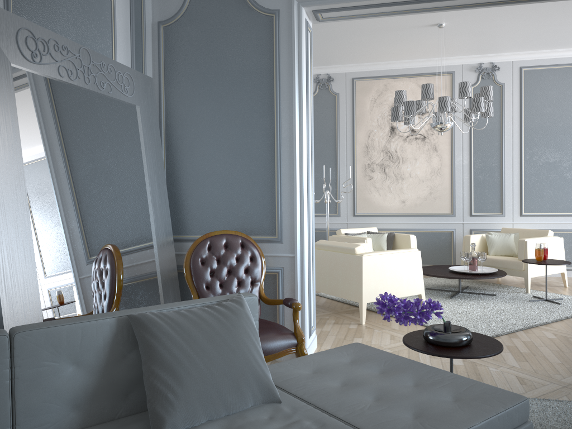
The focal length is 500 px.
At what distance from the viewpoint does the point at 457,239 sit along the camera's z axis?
6.31 m

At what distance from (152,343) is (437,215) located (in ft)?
17.8

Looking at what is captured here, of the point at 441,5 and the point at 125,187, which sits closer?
the point at 125,187

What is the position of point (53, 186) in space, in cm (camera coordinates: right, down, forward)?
(-101, -8, 215)

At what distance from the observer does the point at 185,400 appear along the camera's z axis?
1.41 m

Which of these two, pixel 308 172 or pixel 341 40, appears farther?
pixel 341 40

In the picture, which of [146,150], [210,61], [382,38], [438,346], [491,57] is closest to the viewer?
[438,346]

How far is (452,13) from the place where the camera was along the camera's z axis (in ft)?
15.4

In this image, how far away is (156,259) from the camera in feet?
9.64

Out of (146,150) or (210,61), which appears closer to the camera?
(146,150)

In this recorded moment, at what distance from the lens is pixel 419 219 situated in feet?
21.0

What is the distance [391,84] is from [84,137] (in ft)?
15.9

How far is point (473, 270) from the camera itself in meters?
4.99

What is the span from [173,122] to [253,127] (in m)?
0.55

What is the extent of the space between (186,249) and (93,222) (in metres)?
0.91

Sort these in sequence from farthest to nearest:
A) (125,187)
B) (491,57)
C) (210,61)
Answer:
(491,57)
(210,61)
(125,187)

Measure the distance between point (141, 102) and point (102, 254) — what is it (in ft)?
3.34

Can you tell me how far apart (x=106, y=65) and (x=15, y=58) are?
2.20 ft

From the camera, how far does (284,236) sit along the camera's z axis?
3.08 metres

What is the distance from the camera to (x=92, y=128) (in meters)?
2.48

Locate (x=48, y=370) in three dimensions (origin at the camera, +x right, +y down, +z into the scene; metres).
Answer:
(-0.66, 0.46, 1.39)

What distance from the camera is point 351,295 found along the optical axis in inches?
160

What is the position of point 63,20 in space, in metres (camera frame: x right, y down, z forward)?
(-1.08, -0.90, 2.40)
